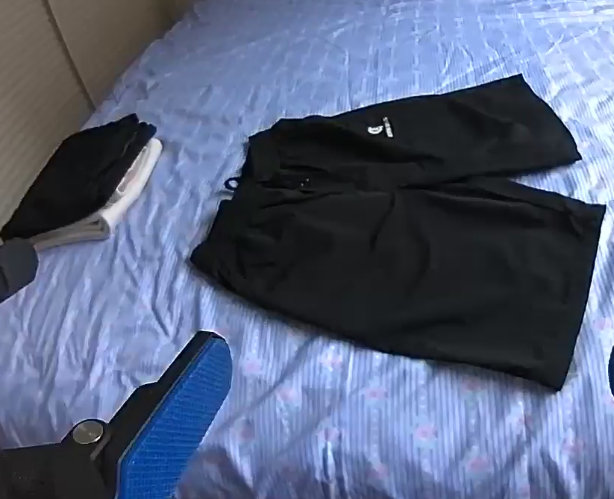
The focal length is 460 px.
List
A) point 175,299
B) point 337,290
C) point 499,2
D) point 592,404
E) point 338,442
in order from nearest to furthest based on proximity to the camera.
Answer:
1. point 592,404
2. point 338,442
3. point 337,290
4. point 175,299
5. point 499,2

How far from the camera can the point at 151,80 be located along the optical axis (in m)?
1.207

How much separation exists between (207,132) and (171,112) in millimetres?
186

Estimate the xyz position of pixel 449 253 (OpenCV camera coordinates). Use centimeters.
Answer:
(17.0, 0.6, 53.5)

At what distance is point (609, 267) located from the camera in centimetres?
44.8

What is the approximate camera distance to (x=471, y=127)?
0.674m

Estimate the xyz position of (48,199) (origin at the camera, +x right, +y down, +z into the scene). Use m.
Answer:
(-0.508, -0.077, 0.789)

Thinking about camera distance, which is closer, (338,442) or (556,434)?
(556,434)

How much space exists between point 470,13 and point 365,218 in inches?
28.58

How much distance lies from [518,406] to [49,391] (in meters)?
0.629

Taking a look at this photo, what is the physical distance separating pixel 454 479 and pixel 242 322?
1.018ft

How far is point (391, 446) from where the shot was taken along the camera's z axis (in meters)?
0.432

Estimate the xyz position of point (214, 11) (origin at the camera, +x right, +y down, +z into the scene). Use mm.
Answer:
(-373, -825, 1477)

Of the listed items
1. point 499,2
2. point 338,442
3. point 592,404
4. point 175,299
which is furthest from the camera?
point 499,2

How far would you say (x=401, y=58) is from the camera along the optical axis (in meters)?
0.885

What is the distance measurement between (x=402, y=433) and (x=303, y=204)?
340 mm

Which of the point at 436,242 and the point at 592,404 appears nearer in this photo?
the point at 592,404

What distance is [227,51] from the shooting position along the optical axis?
1178mm

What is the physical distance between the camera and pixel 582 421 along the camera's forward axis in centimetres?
37.4

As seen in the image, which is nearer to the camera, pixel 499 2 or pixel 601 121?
pixel 601 121

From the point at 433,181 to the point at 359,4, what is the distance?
0.817 m

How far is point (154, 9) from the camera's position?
2.274m

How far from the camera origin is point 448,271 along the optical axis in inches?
20.47
